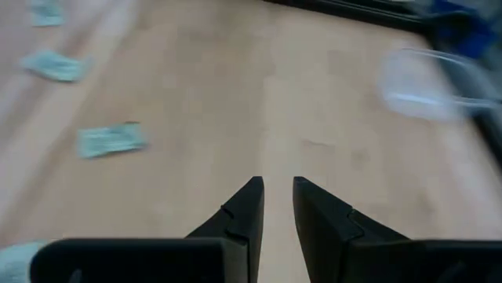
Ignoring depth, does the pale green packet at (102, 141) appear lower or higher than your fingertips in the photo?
higher
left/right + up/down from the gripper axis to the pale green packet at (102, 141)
left 15.5 cm / down 2.8 cm
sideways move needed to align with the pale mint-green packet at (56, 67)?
left 23.4 cm
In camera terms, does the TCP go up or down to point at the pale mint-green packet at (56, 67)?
up
